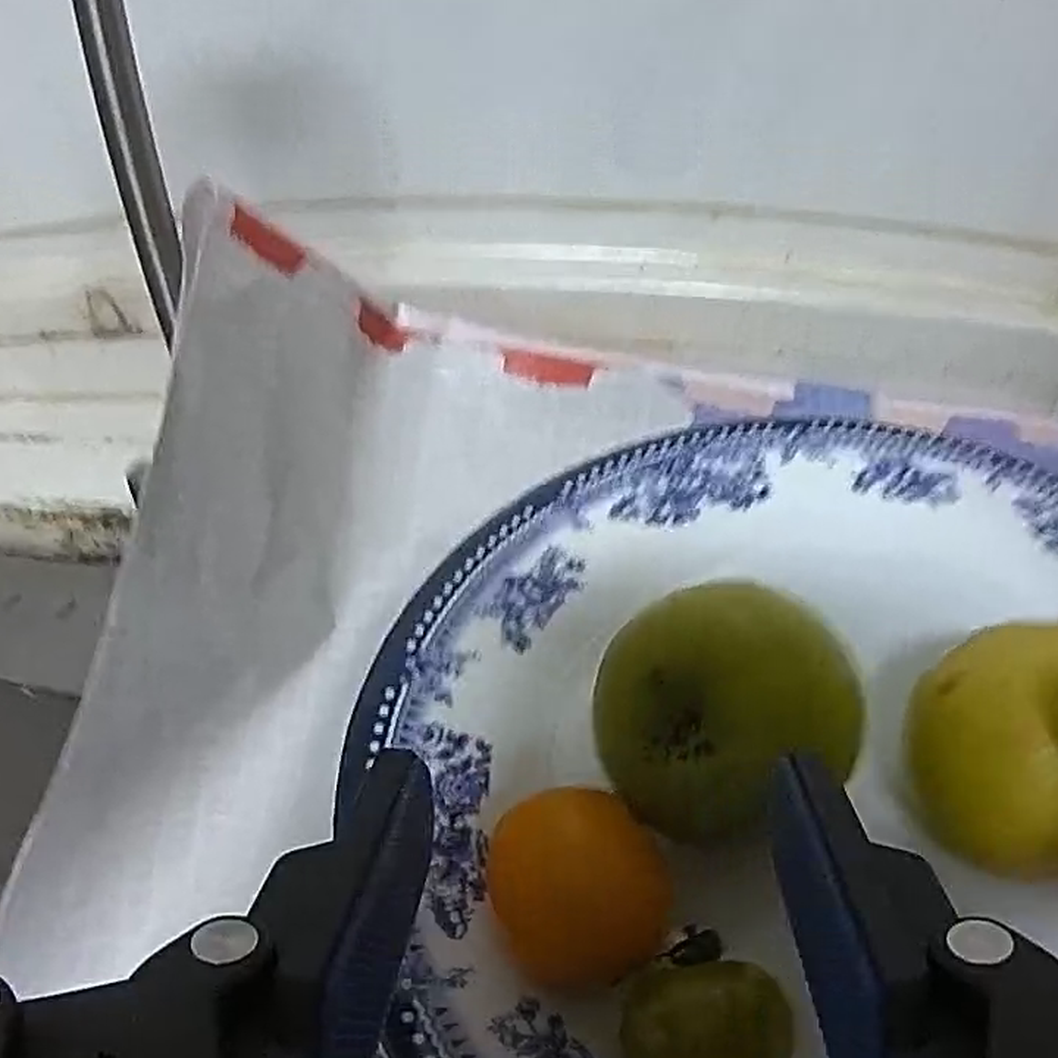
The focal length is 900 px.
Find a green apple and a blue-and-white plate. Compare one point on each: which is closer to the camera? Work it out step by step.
Green apple: pixel (726, 707), depth ≈ 14.7 cm
Blue-and-white plate: pixel (716, 487), depth ≈ 23.6 cm
Compare the depths: 14.7 < 23.6
Closer to the camera: green apple
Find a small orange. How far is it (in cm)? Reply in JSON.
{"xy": [579, 883], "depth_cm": 13.9}
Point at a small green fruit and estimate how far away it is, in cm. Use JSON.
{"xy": [704, 1033], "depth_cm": 12.5}
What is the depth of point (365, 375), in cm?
22.5
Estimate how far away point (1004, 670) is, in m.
0.147
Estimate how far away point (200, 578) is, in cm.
17.3
